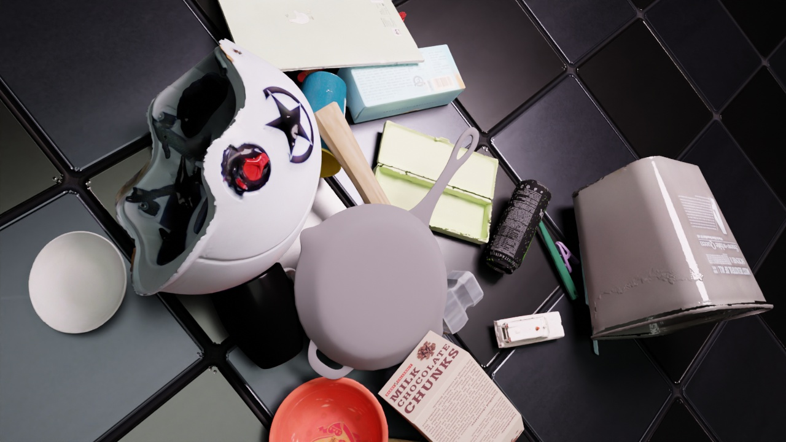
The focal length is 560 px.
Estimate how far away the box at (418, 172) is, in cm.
79.8
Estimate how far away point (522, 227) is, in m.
0.780
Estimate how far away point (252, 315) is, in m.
0.602
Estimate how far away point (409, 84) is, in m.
0.778
